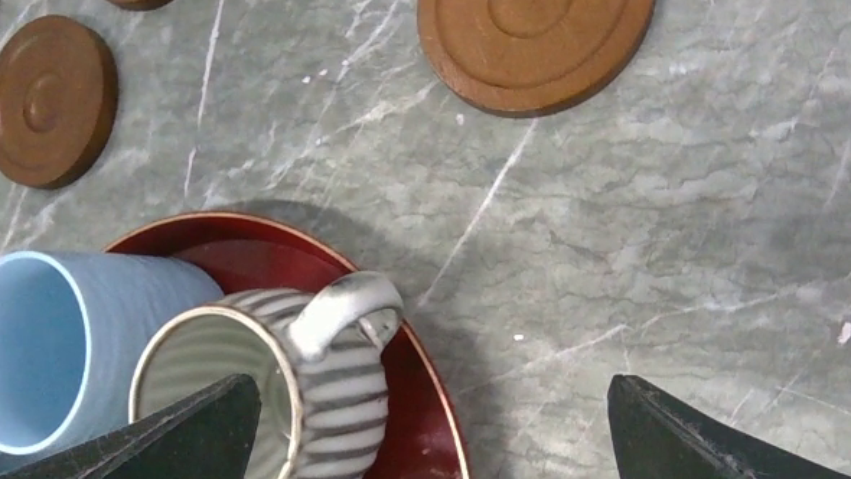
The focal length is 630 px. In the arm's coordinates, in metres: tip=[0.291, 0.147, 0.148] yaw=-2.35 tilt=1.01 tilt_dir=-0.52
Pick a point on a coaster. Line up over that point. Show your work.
Coaster: at (531, 29)
Going straight down, the gripper lands at: (562, 376)
Gap right in the picture ≈ -0.009 m
Gap up in the picture ≈ 0.157 m
Picture right, in the arm's axes = (cos(yaw), sin(yaw)) = (cos(-2.35), sin(-2.35)) = (-0.703, -0.711)
Picture up, in the arm's axes = (-sin(yaw), cos(yaw)) = (0.711, -0.703)
Move = gap right × picture right + gap up × picture up = -0.009 × (-0.703, -0.711) + 0.157 × (0.711, -0.703) = (0.118, -0.104) m
Target = tip + move = (0.291, 0.147) + (0.118, -0.104) = (0.409, 0.043) m
Distance to move = √(0.118² + (-0.104)²) = 0.157 m
Lined up before the move (within 0.02 m)? 0.157 ≥ 0.02, so no
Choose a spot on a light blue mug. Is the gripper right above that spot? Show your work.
Light blue mug: at (42, 289)
Going straight down, the gripper lands at: (562, 376)
Gap right in the picture ≈ -0.230 m
Gap up in the picture ≈ 0.041 m
Picture right, in the arm's axes = (cos(yaw), sin(yaw)) = (cos(-2.35), sin(-2.35)) = (-0.703, -0.711)
Picture up, in the arm's axes = (-sin(yaw), cos(yaw)) = (0.711, -0.703)
Move = gap right × picture right + gap up × picture up = -0.230 × (-0.703, -0.711) + 0.041 × (0.711, -0.703) = (0.191, 0.135) m
Target = tip + move = (0.291, 0.147) + (0.191, 0.135) = (0.482, 0.282) m
Distance to move = √(0.191² + 0.135²) = 0.234 m
Lined up (within 0.02 m)? 0.234 ≥ 0.02, so no
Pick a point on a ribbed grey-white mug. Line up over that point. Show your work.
Ribbed grey-white mug: at (297, 339)
Going straight down, the gripper lands at: (562, 376)
Gap right in the picture ≈ -0.081 m
Gap up in the picture ≈ 0.015 m
Picture right, in the arm's axes = (cos(yaw), sin(yaw)) = (cos(-2.35), sin(-2.35)) = (-0.703, -0.711)
Picture up, in the arm's axes = (-sin(yaw), cos(yaw)) = (0.711, -0.703)
Move = gap right × picture right + gap up × picture up = -0.081 × (-0.703, -0.711) + 0.015 × (0.711, -0.703) = (0.068, 0.047) m
Target = tip + move = (0.291, 0.147) + (0.068, 0.047) = (0.359, 0.194) m
Distance to move = √(0.068² + 0.047²) = 0.083 m
Lined up before the move (within 0.02 m)? 0.083 ≥ 0.02, so no
